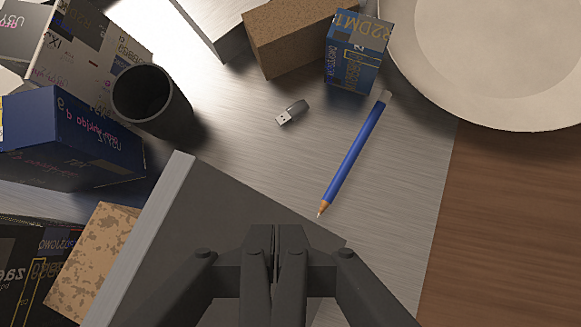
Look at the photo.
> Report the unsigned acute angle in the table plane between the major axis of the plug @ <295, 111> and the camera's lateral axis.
About 35 degrees.
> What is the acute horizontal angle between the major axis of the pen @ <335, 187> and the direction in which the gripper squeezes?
About 60 degrees.
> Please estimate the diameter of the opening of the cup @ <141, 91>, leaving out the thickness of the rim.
About 4.4 centimeters.
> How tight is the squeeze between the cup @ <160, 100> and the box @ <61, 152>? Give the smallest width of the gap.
About 0.6 centimeters.
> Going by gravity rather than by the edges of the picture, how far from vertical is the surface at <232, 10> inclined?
About 90 degrees.
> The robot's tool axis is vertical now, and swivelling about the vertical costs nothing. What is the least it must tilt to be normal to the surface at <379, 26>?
About 0 degrees.
